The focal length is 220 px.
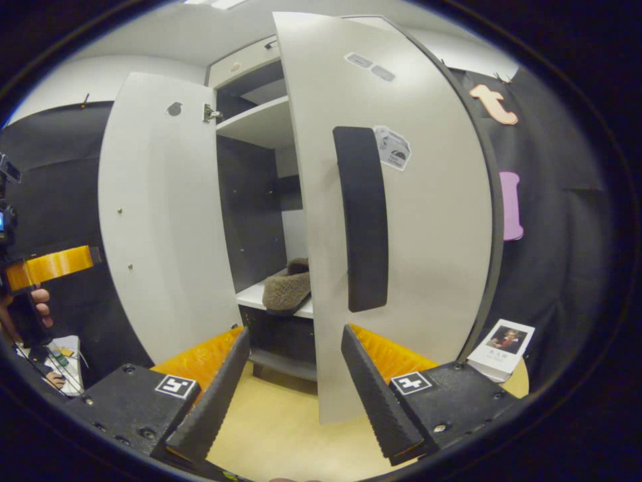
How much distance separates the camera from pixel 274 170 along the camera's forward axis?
2.164ft

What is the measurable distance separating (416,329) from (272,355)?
361 millimetres

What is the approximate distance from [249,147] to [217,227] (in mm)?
307

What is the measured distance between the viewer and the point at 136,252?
0.23m

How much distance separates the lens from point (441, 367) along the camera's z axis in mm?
72

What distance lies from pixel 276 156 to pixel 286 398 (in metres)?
0.82

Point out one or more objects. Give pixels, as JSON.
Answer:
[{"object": "photo card", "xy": [504, 345]}]

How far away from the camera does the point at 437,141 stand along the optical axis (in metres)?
0.20

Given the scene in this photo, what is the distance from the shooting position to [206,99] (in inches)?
13.74

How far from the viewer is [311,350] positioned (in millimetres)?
471

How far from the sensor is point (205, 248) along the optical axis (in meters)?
0.37

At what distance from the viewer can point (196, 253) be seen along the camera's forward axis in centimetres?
35.2

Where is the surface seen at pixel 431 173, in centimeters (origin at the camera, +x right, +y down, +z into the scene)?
(13.3, -9.0, 21.8)

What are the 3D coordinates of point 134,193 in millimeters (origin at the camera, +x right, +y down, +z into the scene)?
(-284, -88, 231)

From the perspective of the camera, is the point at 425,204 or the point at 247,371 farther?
the point at 247,371

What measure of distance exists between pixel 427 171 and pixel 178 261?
408 mm

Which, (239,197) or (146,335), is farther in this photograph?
(239,197)

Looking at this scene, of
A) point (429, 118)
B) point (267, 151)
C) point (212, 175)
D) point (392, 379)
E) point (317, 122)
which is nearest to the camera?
point (392, 379)
